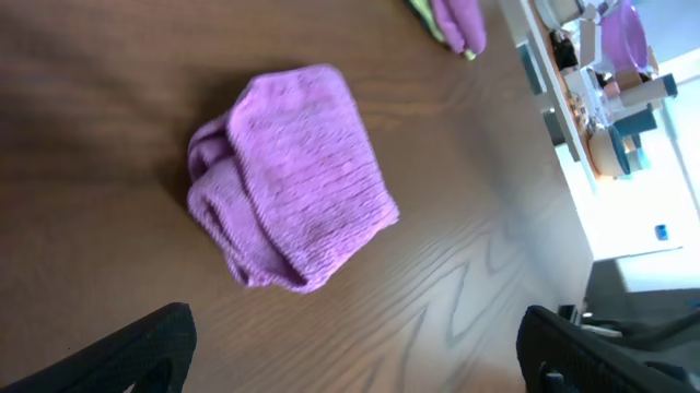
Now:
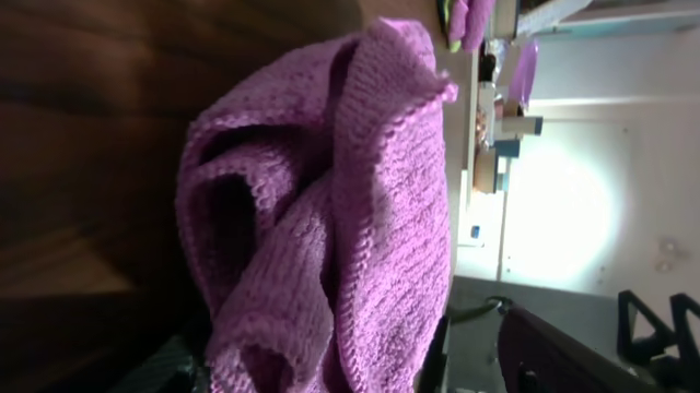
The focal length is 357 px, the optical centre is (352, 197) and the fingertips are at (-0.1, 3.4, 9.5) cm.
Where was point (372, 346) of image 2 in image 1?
[297, 228]
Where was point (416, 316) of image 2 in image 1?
[339, 219]
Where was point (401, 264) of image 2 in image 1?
[319, 190]
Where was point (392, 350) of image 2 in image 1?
[312, 232]
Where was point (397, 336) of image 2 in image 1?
[318, 227]
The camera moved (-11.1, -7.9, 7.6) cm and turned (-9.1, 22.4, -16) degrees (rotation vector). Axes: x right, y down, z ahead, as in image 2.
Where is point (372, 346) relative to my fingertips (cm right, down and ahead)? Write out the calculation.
Same point in image 1: (297, 228)
Lens distortion: small
Without the rotation = (297, 228) rotated by (9.1, -22.4, 16) degrees = (138, 131)
Disparity in x = 138 - 372 = -234 px
Pixels from centre = 138 - 352 = -214 px
Depth = (focal length × move right - pixels from centre × move ahead) / disparity = (357 × (-11.1) - (-214) × 7.6) / (-234) = (-3962.7 - (-1626.4)) / (-234) = -2336.3 / (-234) = 10.0 cm
Right of the camera = (x - centre x) × depth / focal length = (372 - 352) × 10.0 / 357 = 0.6 cm
Down from the camera = (y - centre y) × depth / focal length = (346 - 197) × 10.0 / 357 = 4.2 cm
Offset = (right, down, depth) - fingertips = (0.6, 4.2, 10.0) - (-0.1, 3.4, 9.5) = (0.7, 0.8, 0.5) cm
Is that point where the fingertips would close? yes
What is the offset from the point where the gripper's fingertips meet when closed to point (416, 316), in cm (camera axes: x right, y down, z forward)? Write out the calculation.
Same point in image 1: (339, 219)
Lens distortion: small
Without the rotation = (339, 219) rotated by (9.1, -22.4, 16) degrees = (193, 136)
Disparity in x = 193 - 416 = -223 px
Pixels from centre = 193 - 352 = -159 px
Depth = (focal length × move right - pixels from centre × move ahead) / disparity = (357 × (-11.1) - (-159) × 7.6) / (-223) = (-3962.7 - (-1208.4)) / (-223) = -2754.3 / (-223) = 12.4 cm
Right of the camera = (x - centre x) × depth / focal length = (416 - 352) × 12.4 / 357 = 2.2 cm
Down from the camera = (y - centre y) × depth / focal length = (316 - 197) × 12.4 / 357 = 4.1 cm
Offset = (right, down, depth) - fingertips = (2.2, 4.1, 12.4) - (-0.1, 3.4, 9.5) = (2.3, 0.7, 2.9) cm
Is that point where the fingertips would close? no
